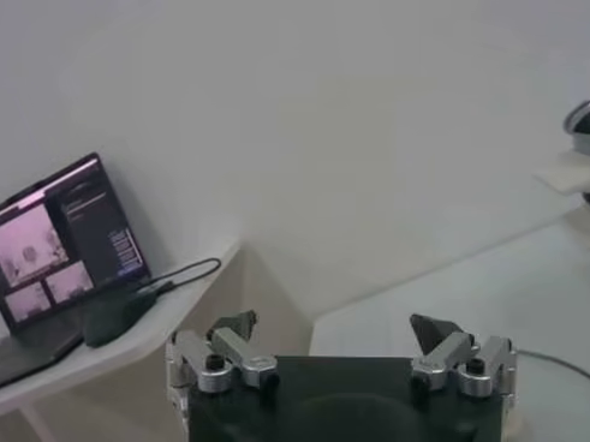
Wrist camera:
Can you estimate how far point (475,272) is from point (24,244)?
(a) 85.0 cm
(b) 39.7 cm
(a) 85.0 cm

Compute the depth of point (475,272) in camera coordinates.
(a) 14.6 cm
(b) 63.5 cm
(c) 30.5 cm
(b) 63.5 cm

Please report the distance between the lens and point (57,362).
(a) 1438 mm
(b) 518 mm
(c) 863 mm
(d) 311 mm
(b) 518 mm

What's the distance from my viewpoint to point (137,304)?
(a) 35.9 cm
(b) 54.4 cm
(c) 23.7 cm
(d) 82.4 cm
(b) 54.4 cm

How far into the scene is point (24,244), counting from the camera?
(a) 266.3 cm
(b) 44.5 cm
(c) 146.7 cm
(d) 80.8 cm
(d) 80.8 cm

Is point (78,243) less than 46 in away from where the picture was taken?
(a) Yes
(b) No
(a) Yes

